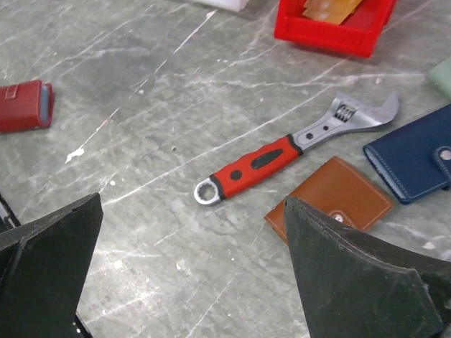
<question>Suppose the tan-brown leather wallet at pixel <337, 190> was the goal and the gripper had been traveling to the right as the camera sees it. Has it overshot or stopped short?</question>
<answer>stopped short</answer>
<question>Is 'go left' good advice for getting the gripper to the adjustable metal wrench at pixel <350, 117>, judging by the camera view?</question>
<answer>no</answer>
